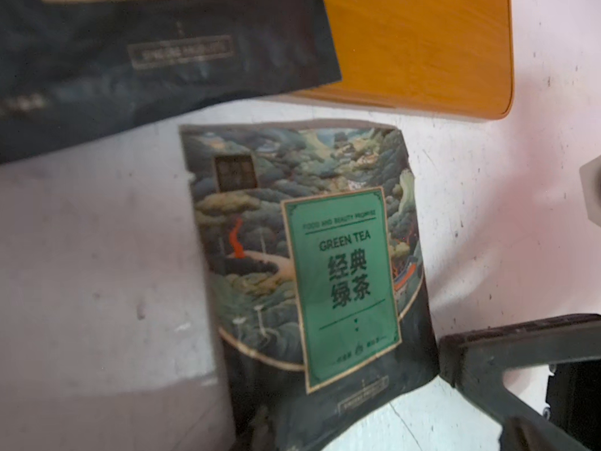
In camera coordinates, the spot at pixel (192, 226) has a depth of 96 millimetres.
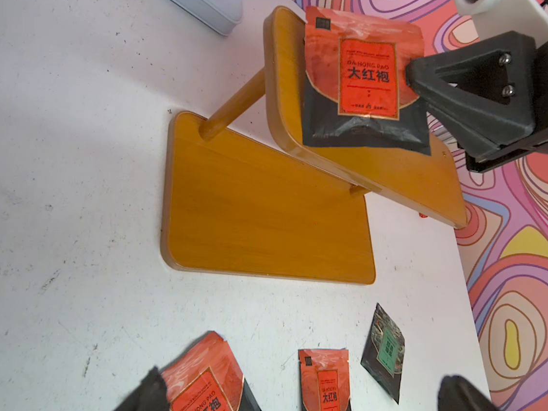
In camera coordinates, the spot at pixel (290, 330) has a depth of 324 millimetres.
